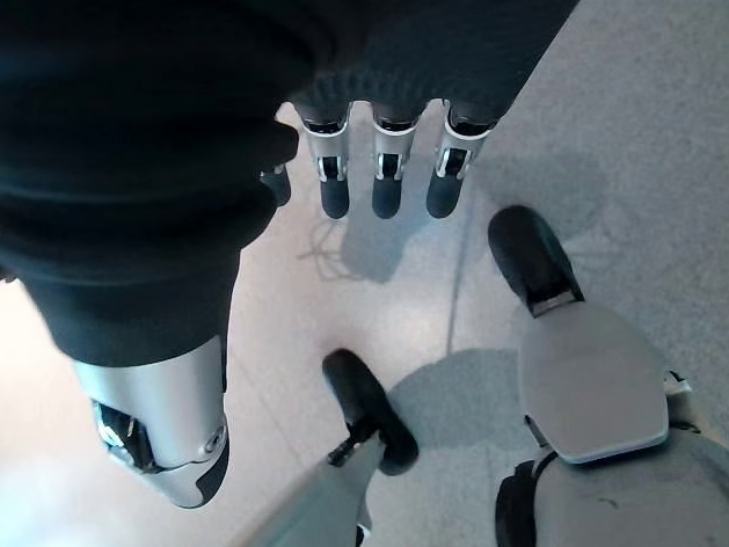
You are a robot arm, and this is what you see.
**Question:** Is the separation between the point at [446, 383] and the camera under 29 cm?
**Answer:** no

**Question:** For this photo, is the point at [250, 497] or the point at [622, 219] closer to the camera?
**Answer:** point at [622, 219]

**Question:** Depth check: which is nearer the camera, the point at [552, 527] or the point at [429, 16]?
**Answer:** point at [429, 16]

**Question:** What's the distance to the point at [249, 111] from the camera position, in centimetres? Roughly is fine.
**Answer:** 6

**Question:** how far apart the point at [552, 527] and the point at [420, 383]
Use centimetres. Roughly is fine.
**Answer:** 39

